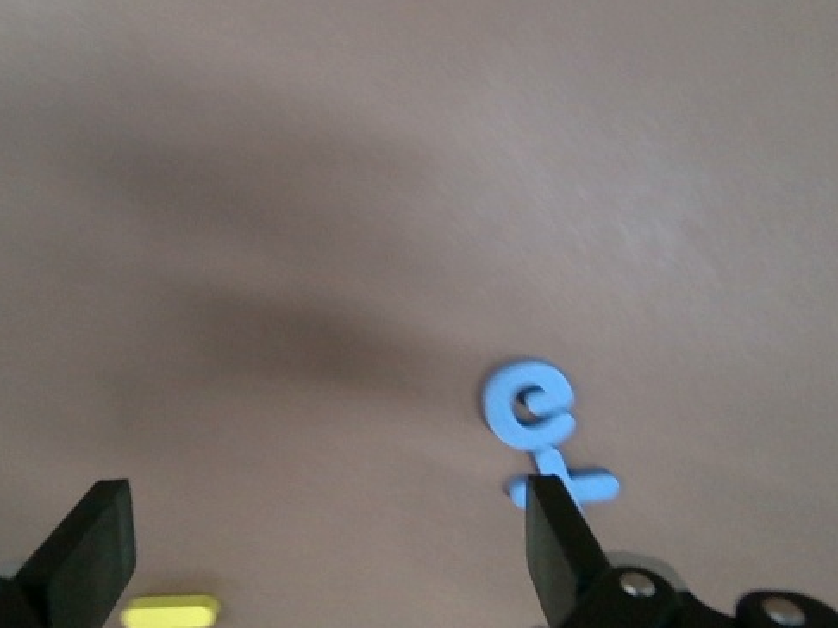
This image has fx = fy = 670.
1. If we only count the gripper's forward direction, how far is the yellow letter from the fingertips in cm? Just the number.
8.3
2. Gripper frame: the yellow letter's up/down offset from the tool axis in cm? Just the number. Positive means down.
9.5
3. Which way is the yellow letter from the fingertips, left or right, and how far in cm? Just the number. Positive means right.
-6.8
